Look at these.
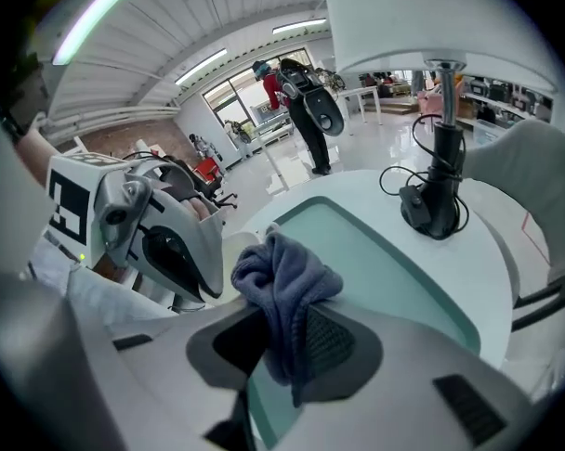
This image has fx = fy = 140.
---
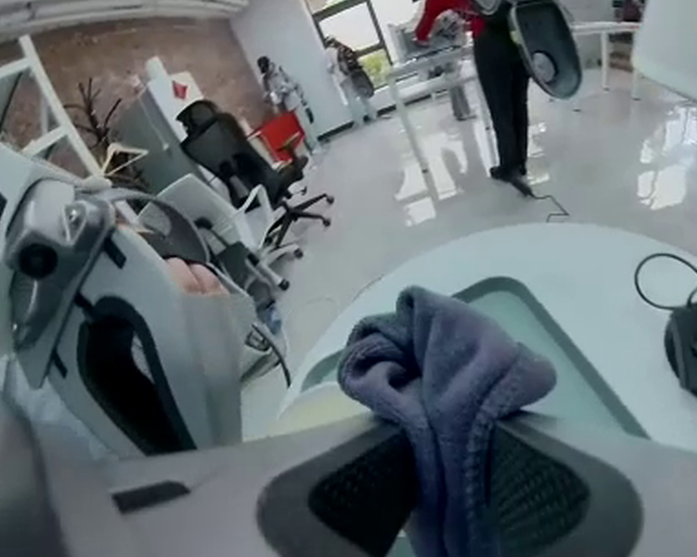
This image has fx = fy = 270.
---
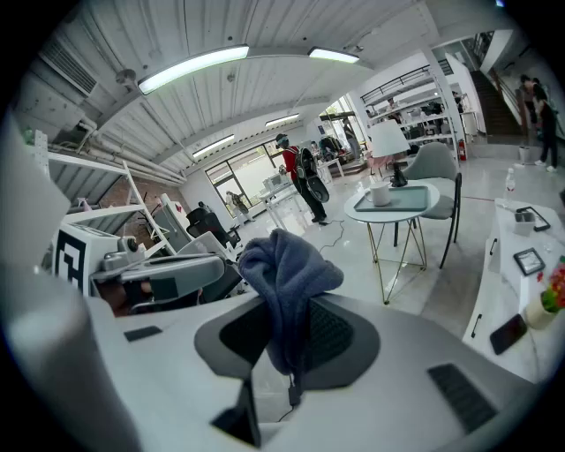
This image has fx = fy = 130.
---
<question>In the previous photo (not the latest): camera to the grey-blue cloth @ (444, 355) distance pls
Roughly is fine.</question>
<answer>The scene depth at the grey-blue cloth @ (444, 355) is 95 millimetres.</answer>
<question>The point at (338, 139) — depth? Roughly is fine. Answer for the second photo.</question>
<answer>The point at (338, 139) lies at roughly 3848 millimetres from the camera.</answer>
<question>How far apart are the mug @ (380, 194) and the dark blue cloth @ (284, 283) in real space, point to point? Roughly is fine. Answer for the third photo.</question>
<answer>The straight-line distance between the mug @ (380, 194) and the dark blue cloth @ (284, 283) is 605 millimetres.</answer>
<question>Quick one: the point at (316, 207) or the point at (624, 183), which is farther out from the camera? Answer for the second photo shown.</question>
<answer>Of the point at (624, 183) and the point at (316, 207), the one farther from the camera is the point at (316, 207).</answer>
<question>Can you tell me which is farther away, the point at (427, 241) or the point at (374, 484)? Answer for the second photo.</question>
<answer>Measured from the camera, the farther of the point at (427, 241) and the point at (374, 484) is the point at (427, 241).</answer>
